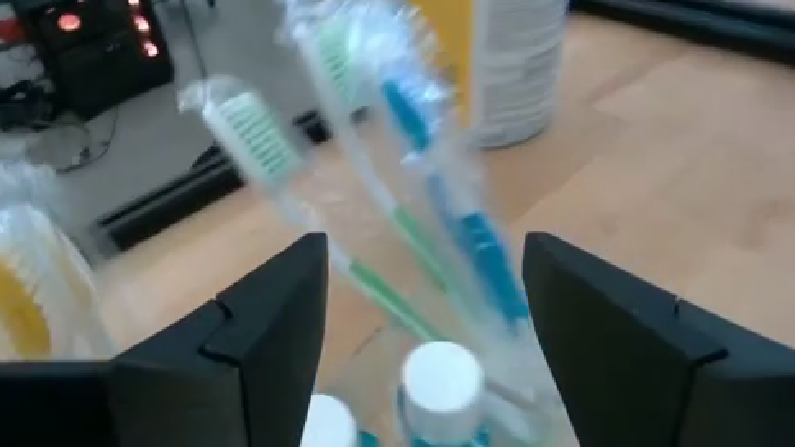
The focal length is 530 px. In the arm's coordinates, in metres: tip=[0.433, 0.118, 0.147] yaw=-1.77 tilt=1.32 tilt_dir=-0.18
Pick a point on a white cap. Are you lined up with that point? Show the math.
White cap: pixel (445, 382)
Going straight down, the gripper lands at: (424, 404)
Offset right in the picture ≈ 0.006 m
Offset up in the picture ≈ 0.006 m
Picture right, in the arm's axes = (cos(yaw), sin(yaw)) = (cos(-1.77), sin(-1.77)) = (-0.198, -0.980)
Picture up, in the arm's axes = (-sin(yaw), cos(yaw)) = (0.980, -0.198)
Move = offset right × picture right + offset up × picture up = 0.006 × (-0.198, -0.980) + 0.006 × (0.980, -0.198) = (0.005, -0.007) m
Target = tip + move = (0.433, 0.118) + (0.005, -0.007) = (0.438, 0.111) m
Distance to move = √(0.005² + (-0.007)²) = 0.009 m
Lined up (within 0.02 m)? 0.009 < 0.02, so yes
